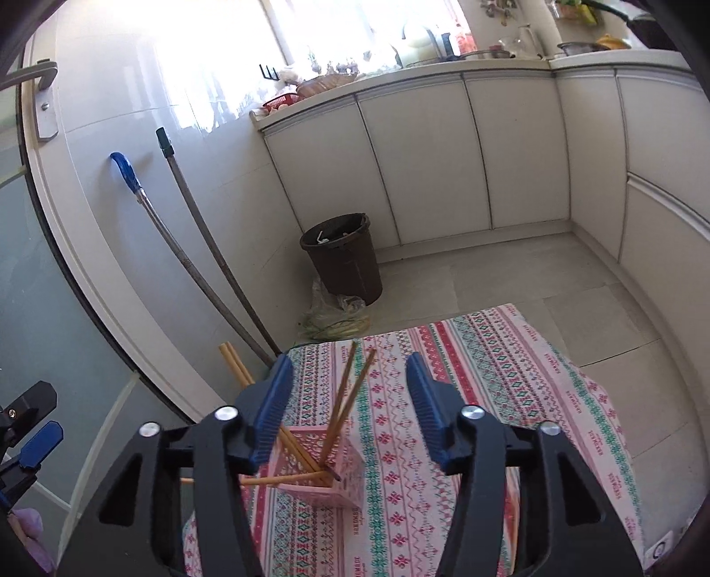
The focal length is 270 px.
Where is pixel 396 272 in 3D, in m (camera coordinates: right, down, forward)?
(0.196, -0.087, 1.142)

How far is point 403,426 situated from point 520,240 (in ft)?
3.53

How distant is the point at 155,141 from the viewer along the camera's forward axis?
1.533 ft

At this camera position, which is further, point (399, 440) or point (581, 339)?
point (581, 339)

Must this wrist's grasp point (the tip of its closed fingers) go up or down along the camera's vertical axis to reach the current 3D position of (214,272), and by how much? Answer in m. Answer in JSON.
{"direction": "up", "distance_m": 0.091}

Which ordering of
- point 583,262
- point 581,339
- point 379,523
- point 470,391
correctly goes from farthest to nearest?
point 583,262 → point 581,339 → point 470,391 → point 379,523

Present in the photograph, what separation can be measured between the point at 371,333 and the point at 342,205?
0.53 meters

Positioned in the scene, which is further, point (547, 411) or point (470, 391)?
point (470, 391)

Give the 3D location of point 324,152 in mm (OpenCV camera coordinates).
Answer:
(-100, -546, 954)

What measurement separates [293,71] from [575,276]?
1726 mm

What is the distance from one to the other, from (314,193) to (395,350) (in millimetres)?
827

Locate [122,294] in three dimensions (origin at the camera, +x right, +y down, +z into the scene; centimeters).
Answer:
(-34.2, 0.1, 30.4)

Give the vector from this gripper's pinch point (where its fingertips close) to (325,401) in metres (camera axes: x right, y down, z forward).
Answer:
(-0.041, 0.134, 0.280)

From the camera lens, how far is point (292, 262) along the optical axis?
106.3 centimetres

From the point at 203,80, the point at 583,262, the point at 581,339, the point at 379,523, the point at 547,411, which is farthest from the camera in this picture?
the point at 583,262

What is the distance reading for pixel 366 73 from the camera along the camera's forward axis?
116.5cm

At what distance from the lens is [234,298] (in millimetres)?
716

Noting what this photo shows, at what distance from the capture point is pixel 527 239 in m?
1.03

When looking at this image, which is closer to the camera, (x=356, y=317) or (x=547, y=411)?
(x=547, y=411)

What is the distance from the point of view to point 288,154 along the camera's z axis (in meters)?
0.98

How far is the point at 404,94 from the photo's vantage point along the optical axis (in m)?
0.77

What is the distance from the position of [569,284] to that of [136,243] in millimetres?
1252

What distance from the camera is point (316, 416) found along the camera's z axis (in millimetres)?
389

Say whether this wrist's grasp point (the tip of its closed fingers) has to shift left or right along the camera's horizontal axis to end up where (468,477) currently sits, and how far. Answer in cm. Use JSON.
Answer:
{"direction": "right", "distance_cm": 2.8}

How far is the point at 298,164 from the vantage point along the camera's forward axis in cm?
99.8

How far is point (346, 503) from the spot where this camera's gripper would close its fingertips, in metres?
0.22

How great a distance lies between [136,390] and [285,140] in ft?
3.27
